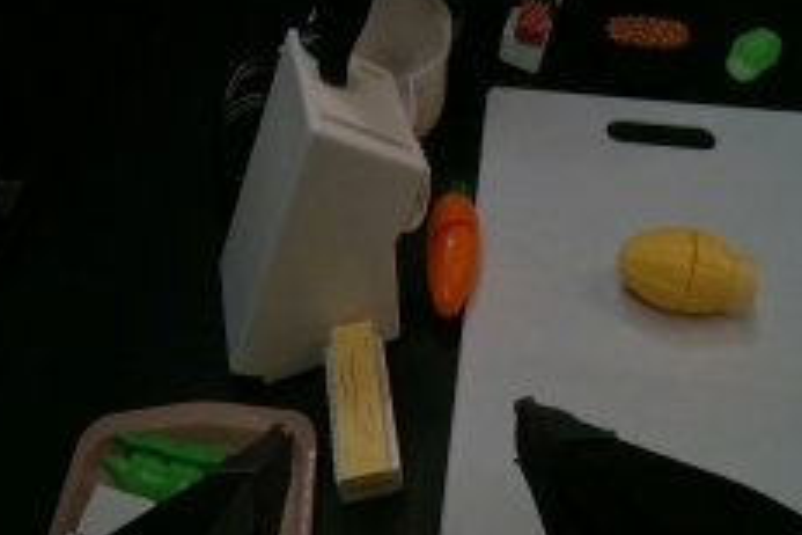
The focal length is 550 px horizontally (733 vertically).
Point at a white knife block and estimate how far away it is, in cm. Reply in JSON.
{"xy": [335, 178], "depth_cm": 26.1}
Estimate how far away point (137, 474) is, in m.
0.299
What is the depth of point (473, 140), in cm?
43.2
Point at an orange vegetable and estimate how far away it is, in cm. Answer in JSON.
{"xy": [453, 231], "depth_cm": 35.2}
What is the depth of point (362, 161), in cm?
25.9
